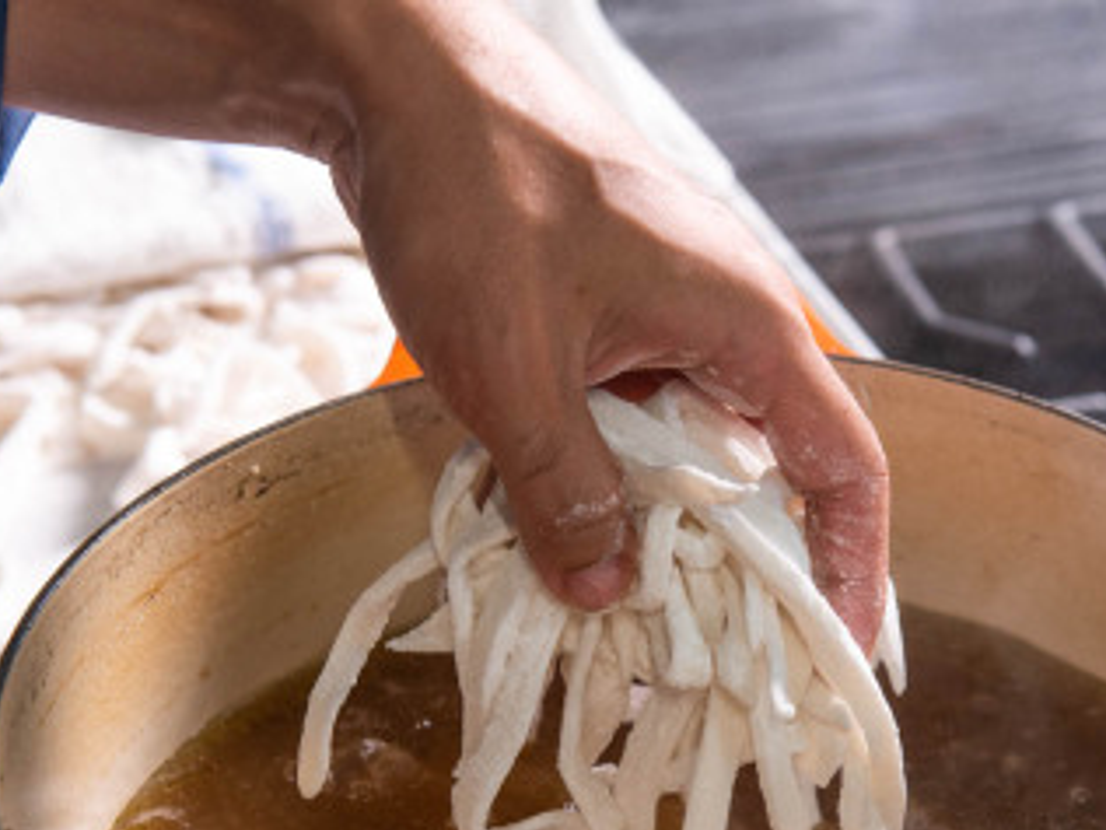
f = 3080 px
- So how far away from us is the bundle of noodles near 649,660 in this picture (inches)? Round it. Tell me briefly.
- Close to 27 inches.
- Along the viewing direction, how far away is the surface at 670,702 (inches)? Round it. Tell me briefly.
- 26 inches.
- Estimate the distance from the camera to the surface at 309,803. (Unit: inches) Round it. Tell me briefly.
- The surface at 309,803 sits about 27 inches away.
